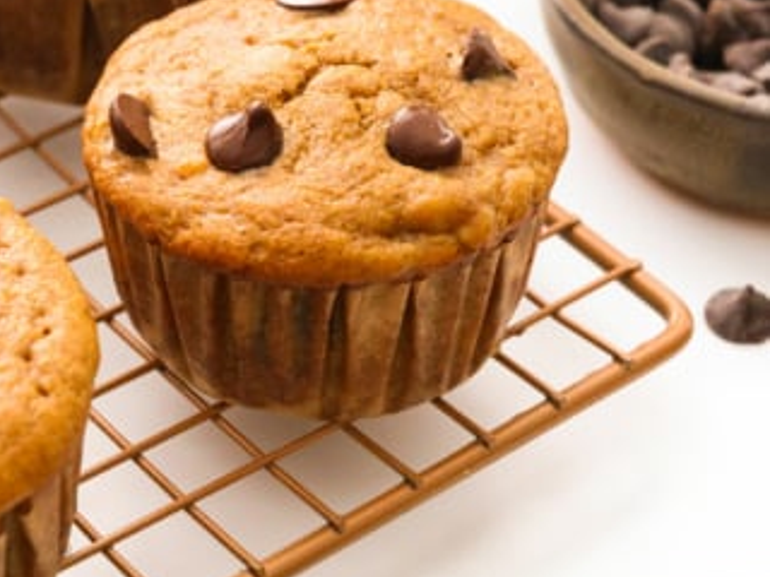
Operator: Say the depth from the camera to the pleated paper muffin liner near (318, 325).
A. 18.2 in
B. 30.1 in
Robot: A
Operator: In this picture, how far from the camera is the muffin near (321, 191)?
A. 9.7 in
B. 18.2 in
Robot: B
